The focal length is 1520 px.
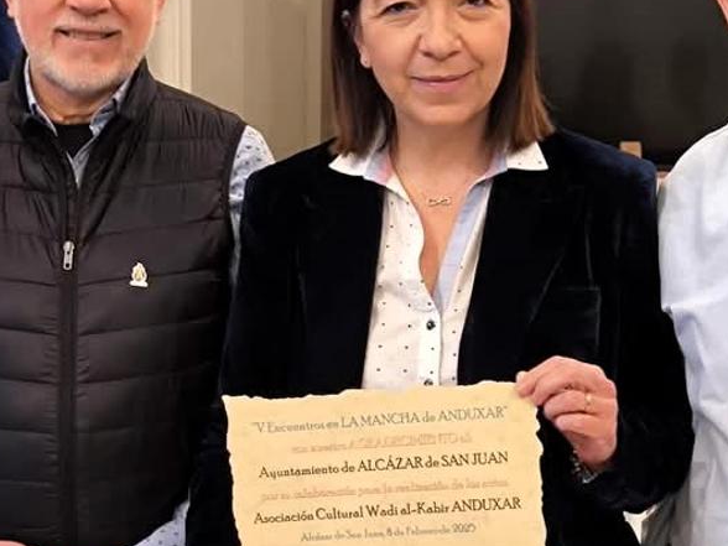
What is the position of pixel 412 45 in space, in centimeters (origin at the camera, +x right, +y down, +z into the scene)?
(5, -22, 147)

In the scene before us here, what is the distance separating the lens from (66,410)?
1.66 metres

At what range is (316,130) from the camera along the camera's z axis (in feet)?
16.3

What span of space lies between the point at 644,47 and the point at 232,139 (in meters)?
2.19

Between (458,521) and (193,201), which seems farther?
(193,201)

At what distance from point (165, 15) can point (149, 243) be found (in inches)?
108

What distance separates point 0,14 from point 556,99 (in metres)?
1.46

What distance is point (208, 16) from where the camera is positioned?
4489 millimetres

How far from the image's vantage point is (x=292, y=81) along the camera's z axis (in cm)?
488

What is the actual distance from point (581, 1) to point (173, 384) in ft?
7.87

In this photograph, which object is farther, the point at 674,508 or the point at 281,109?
the point at 281,109

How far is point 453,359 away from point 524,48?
33 centimetres

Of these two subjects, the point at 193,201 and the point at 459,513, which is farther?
the point at 193,201

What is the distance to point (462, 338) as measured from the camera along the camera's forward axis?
1.48 meters

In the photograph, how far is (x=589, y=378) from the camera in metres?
1.41

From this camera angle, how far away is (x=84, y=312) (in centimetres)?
166

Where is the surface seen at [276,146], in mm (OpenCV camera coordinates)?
(-282, -408, 4894)

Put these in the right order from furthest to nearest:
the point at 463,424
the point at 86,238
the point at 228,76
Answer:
the point at 228,76, the point at 86,238, the point at 463,424

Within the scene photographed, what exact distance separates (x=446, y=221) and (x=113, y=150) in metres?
0.42

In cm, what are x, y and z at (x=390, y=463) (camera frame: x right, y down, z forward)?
(2, 18, 141)

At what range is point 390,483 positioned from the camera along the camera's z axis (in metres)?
1.41

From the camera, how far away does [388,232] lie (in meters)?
1.52

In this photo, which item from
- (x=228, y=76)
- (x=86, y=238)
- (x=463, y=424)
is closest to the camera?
(x=463, y=424)
